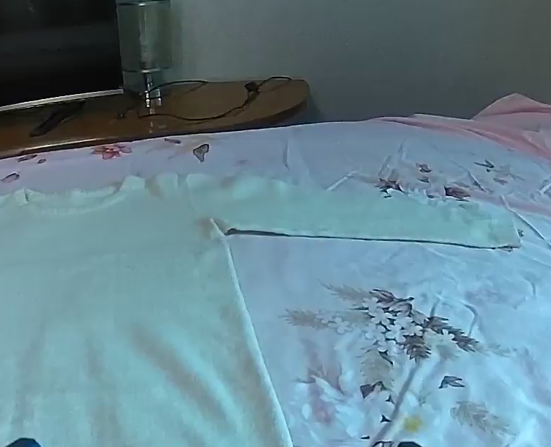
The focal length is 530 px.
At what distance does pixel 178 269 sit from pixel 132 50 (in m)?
1.014

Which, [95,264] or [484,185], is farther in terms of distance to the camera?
[484,185]

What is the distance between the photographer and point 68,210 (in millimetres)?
647

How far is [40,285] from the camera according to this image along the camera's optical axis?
19.83 inches

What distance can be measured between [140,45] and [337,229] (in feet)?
3.146

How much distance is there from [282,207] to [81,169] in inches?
12.98

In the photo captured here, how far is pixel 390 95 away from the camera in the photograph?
1685 millimetres

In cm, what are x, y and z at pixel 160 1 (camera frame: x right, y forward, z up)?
(-28.4, 129.8, 60.0)

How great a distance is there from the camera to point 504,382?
0.410 meters

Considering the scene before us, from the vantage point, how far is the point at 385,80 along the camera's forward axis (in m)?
1.658

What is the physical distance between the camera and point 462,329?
0.475m

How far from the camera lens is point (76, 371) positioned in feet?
1.312

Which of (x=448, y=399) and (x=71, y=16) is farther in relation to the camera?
(x=71, y=16)

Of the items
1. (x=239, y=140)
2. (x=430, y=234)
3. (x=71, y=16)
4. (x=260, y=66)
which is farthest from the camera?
(x=260, y=66)

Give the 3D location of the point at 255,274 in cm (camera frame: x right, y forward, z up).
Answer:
(-2.1, 53.9, -5.2)

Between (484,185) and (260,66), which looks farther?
(260,66)

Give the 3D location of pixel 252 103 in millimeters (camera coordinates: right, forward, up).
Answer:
(-56, 1357, 313)

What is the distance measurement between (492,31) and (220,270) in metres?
1.551

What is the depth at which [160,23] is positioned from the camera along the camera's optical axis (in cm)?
132.8

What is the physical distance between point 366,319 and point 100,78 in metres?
1.005

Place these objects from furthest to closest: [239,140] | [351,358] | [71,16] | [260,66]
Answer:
[260,66]
[71,16]
[239,140]
[351,358]

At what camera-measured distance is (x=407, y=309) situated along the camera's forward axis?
0.498 metres

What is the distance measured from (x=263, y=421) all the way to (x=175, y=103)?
3.668 ft
